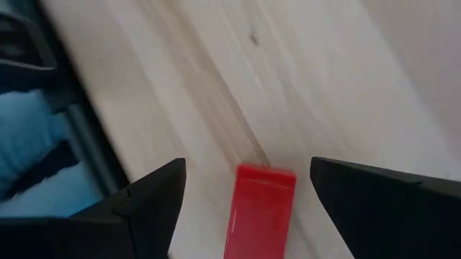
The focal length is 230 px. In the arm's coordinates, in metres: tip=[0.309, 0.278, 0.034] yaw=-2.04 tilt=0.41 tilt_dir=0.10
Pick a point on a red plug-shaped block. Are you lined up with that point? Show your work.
Red plug-shaped block: at (264, 183)
Spot straight below the gripper: (261, 156)
Offset right in the image ≈ 0.003 m
Offset up in the image ≈ -0.013 m
Image right, in the arm's axes = (cos(yaw), sin(yaw)) = (cos(-2.04), sin(-2.04)) = (-0.452, -0.892)
Image up, in the arm's axes = (-sin(yaw), cos(yaw)) = (0.892, -0.452)
Move = offset right × image right + offset up × image up = 0.003 × (-0.452, -0.892) + (-0.013) × (0.892, -0.452) = (-0.013, 0.003) m
Target = tip + move = (0.309, 0.278) + (-0.013, 0.003) = (0.296, 0.281) m
Distance to move = √((-0.013)² + 0.003²) = 0.013 m
Lined up (within 0.02 m)? 0.013 < 0.02, so yes
